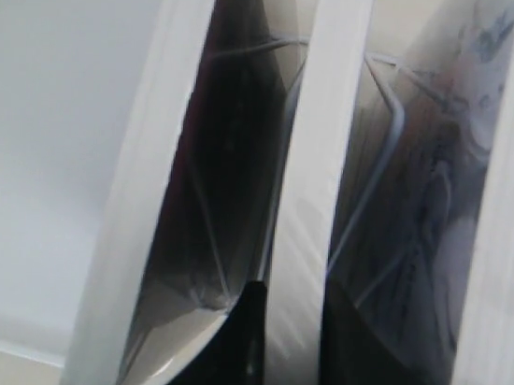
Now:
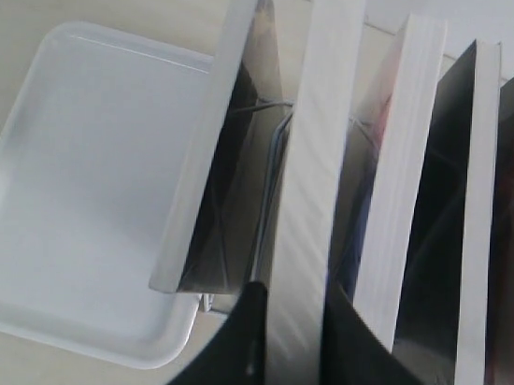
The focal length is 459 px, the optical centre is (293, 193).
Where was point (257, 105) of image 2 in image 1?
[262, 45]
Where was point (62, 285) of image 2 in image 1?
[23, 279]
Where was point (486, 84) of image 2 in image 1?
out of view
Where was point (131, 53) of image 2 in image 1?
out of view
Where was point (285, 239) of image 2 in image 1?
moved
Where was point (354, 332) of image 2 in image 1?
on the gripper
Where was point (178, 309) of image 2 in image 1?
hidden
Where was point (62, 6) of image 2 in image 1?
out of view
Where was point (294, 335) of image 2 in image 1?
moved
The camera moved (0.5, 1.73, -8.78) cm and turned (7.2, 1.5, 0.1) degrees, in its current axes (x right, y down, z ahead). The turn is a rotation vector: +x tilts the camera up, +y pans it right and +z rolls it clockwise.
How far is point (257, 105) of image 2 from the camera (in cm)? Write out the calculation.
Same point in image 1: (262, 45)
Lens distortion: small
With the camera's turn undone = (262, 45) rotated by (-7.2, -1.5, -0.1) degrees = (251, 106)
Disparity in x = 251 - 257 = -6 px, too small to triangulate
Depth ~ 24.1 cm
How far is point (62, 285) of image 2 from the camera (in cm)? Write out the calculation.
Same point in image 1: (23, 279)
Lens distortion: small
With the camera's turn undone = (23, 279) rotated by (-7.2, -1.5, -0.1) degrees = (-2, 343)
Disparity in x = -2 - 62 = -64 px
Pixels from centre = -2 - 293 = -295 px
Depth = (focal length * move right - pixels from centre * move ahead) / disparity = (459 * 0.5 - (-295) * (-8.78)) / (-64) = (229.5 - 2590.1) / (-64) = -2360.6 / (-64) = 36.9 cm
